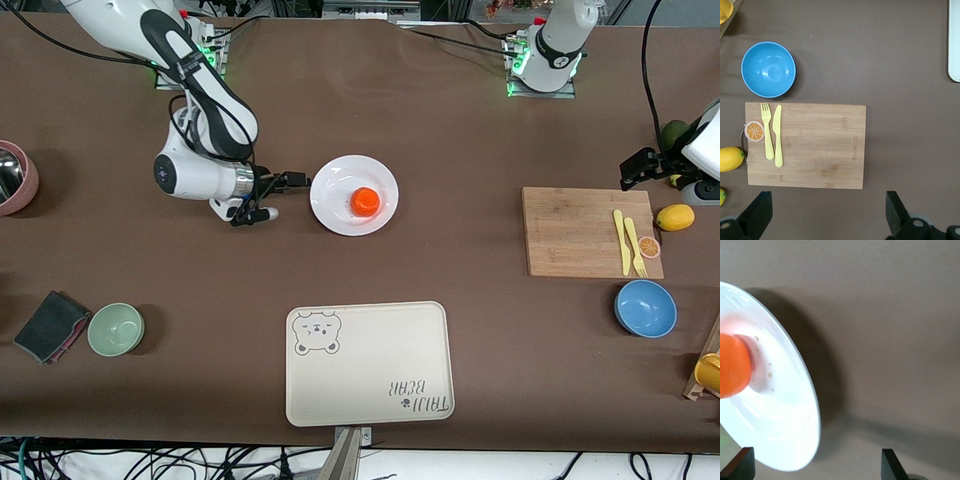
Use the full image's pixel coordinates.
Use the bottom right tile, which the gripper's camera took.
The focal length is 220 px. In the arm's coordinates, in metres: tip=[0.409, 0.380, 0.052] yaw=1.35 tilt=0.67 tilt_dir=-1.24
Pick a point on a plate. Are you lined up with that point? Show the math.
Plate: at (782, 424)
Going straight down, the gripper lands at: (853, 417)
Offset right in the image ≈ -0.089 m
Offset up in the image ≈ -0.039 m
Image right, in the arm's axes = (cos(yaw), sin(yaw)) = (cos(1.35), sin(1.35)) = (0.219, 0.976)
Image up, in the arm's axes = (-sin(yaw), cos(yaw)) = (-0.976, 0.219)
Move = offset right · image right + offset up · image up = -0.089 · (0.219, 0.976) + (-0.039) · (-0.976, 0.219) = (0.019, -0.095) m
New position = tip + move = (0.409, 0.380) + (0.019, -0.095) = (0.428, 0.285) m
Distance to move = √(0.019² + (-0.095)²) = 0.097 m
Lined up (within 0.02 m)? 0.097 ≥ 0.02, so no
